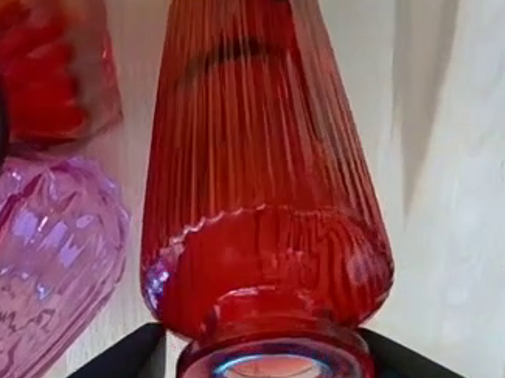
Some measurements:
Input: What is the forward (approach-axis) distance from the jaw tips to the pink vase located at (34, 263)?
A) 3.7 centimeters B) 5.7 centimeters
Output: B)
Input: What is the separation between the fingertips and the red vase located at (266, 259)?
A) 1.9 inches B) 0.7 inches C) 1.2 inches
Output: C)
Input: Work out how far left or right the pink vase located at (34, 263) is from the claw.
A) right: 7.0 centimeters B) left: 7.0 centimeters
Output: B)
